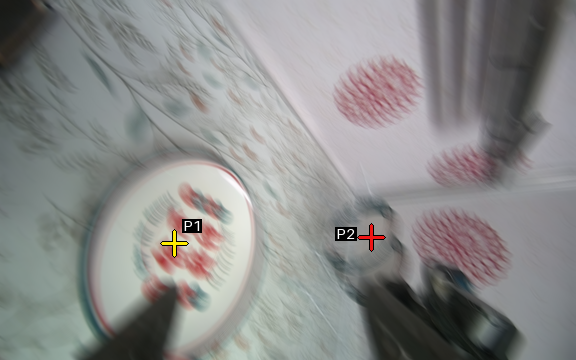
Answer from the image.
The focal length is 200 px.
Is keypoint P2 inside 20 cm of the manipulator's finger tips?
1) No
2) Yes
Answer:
1) No
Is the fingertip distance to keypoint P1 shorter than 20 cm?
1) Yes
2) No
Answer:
1) Yes
